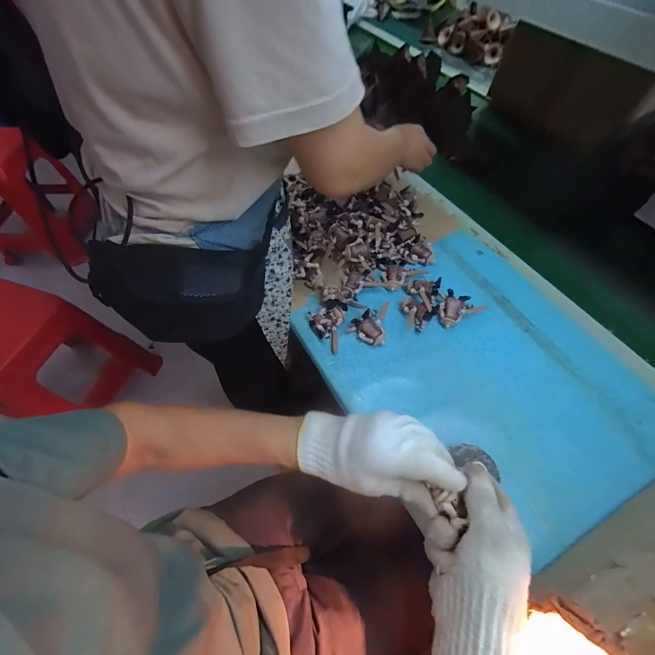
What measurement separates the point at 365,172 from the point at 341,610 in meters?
0.614

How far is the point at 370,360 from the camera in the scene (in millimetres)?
538

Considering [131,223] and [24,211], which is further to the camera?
[24,211]

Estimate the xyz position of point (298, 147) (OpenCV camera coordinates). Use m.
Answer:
(-0.030, -0.180, 0.330)

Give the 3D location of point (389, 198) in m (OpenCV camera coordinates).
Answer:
(0.131, -0.273, 0.700)

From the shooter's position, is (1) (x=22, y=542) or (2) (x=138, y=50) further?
(2) (x=138, y=50)

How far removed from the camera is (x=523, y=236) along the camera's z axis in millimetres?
891

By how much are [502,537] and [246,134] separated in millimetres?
402

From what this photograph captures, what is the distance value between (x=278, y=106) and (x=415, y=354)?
39.1cm

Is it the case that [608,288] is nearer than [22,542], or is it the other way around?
[22,542]

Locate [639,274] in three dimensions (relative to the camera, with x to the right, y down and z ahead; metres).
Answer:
(0.745, -0.126, 0.793)

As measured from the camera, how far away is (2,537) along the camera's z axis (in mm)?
215

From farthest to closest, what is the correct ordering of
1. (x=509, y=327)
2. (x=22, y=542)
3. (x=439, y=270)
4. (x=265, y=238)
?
1. (x=439, y=270)
2. (x=509, y=327)
3. (x=265, y=238)
4. (x=22, y=542)

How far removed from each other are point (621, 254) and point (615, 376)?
452 mm

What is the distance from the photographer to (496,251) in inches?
25.49

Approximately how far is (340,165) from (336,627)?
61.5cm

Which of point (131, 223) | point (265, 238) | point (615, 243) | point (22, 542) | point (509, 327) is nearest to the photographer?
point (22, 542)

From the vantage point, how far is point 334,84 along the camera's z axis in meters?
0.297

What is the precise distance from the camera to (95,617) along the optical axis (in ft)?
0.754

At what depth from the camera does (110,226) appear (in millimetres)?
446

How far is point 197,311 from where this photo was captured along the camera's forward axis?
0.425 m

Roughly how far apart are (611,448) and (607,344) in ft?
0.598

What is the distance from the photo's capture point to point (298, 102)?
296 mm
